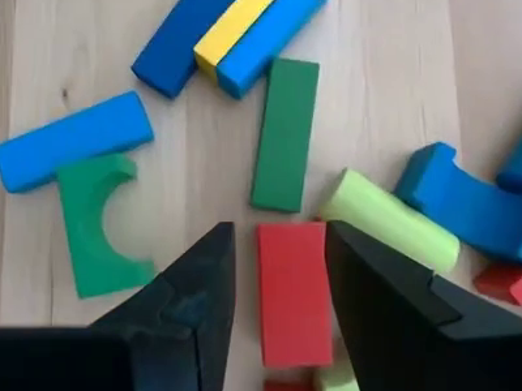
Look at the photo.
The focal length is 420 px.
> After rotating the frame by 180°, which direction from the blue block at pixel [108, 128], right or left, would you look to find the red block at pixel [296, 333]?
left
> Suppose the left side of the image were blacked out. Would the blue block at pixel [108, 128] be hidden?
yes
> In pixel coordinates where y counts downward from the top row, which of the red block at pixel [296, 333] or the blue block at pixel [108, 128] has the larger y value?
the red block
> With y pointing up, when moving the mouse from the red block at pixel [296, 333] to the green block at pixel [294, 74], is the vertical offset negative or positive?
positive
